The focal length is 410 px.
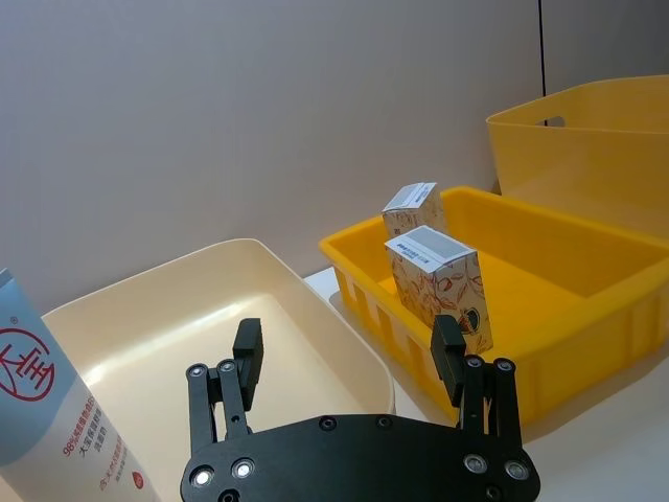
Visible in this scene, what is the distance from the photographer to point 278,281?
0.41m

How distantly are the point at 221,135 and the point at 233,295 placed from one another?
0.578 ft

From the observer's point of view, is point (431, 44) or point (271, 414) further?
point (431, 44)

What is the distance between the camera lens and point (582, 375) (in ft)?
0.83

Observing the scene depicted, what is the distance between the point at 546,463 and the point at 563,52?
1.775ft

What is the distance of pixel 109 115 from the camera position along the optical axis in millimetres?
385

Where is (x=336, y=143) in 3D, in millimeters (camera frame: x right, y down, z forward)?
(3, -126, 476)

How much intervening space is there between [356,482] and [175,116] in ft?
1.28

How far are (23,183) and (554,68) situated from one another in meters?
0.64

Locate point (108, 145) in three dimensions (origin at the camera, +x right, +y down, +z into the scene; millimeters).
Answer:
(-217, -103, 393)

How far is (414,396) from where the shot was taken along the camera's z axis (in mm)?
291

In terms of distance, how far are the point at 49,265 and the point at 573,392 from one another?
1.538 ft

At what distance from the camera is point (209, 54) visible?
1.307ft

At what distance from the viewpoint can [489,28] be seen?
500 mm

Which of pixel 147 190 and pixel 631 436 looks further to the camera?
pixel 147 190

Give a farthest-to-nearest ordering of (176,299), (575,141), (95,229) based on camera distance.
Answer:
(176,299) → (95,229) → (575,141)

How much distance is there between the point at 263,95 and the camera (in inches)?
16.91

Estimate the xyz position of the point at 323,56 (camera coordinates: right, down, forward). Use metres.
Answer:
(-0.011, -0.210, 0.439)

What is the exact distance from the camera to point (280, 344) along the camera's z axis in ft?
1.26

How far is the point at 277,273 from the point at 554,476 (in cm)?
27.2

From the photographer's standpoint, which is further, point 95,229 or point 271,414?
point 95,229

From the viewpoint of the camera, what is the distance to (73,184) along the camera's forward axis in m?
0.39

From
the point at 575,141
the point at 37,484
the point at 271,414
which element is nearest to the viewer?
the point at 37,484
